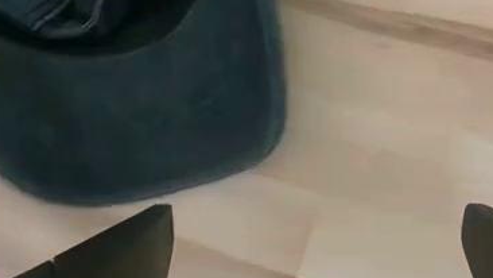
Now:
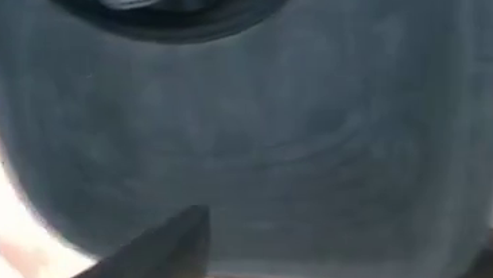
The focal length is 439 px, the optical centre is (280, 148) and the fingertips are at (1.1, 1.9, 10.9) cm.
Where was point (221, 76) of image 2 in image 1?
[127, 73]
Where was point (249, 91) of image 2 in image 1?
[147, 80]
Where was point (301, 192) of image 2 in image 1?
[189, 132]
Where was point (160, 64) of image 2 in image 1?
[81, 70]
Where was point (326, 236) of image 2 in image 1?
[207, 151]
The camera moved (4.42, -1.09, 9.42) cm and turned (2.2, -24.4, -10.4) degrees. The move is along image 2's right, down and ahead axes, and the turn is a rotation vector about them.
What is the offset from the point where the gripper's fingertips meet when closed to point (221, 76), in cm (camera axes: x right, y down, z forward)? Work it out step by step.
In image 1: (127, 73)
Lens distortion: small
Without the rotation = (127, 73) rotated by (-2.2, 24.4, 10.4) degrees = (333, 85)
Disparity in x = 333 − 221 = 112 px
Pixels from centre = 333 − 280 = 53 px
Depth = (focal length × move right − pixels from centre × move ahead) ÷ disparity = (439 × 4.42 − 53 × 9.42) ÷ 112 = (1940.38 − 499.26) ÷ 112 = 1441.12 ÷ 112 = 12.9 cm
Right of the camera = (x − centre x) × depth ÷ focal length = (221 − 280) × 12.9 ÷ 439 = -1.7 cm
Down from the camera = (y − centre y) × depth ÷ focal length = (76 − 148) × 12.9 ÷ 439 = -2.1 cm
Offset = (right, down, depth) − fingertips = (-1.7, -2.1, 12.9) − (1.1, 1.9, 10.9) = (-2.8, -4.0, 2.0) cm
If I closed now, would that point be between the fingertips? no
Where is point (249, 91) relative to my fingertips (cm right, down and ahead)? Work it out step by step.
In image 1: (147, 80)
Lens distortion: small
Without the rotation = (147, 80) rotated by (-2.2, 24.4, 10.4) degrees = (350, 94)
Disparity in x = 350 − 249 = 101 px
Pixels from centre = 350 − 280 = 70 px
Depth = (focal length × move right − pixels from centre × move ahead) ÷ disparity = (439 × 4.42 − 70 × 9.42) ÷ 101 = (1940.38 − 659.4) ÷ 101 = 1280.98 ÷ 101 = 12.7 cm
Right of the camera = (x − centre x) × depth ÷ focal length = (249 − 280) × 12.7 ÷ 439 = -0.9 cm
Down from the camera = (y − centre y) × depth ÷ focal length = (91 − 148) × 12.7 ÷ 439 = -1.6 cm
Offset = (right, down, depth) − fingertips = (-0.9, -1.6, 12.7) − (1.1, 1.9, 10.9) = (-2.0, -3.5, 1.8) cm
If I closed now, would that point be between the fingertips? no
